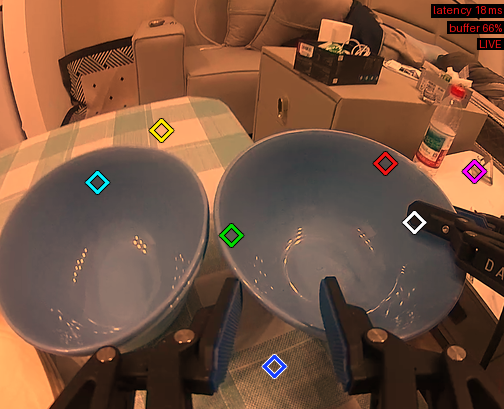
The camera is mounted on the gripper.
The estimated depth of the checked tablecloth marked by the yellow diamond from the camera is 41.3 centimetres.
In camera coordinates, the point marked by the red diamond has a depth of 19.8 centimetres.
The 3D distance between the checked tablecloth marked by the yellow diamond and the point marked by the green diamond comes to 32.4 centimetres.
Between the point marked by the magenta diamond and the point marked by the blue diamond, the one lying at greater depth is the point marked by the magenta diamond.
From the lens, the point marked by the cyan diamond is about 20.9 centimetres away.
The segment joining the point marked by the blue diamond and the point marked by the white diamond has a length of 15.0 centimetres.
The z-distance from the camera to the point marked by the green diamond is 15.6 centimetres.
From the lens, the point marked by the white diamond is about 16.5 centimetres away.
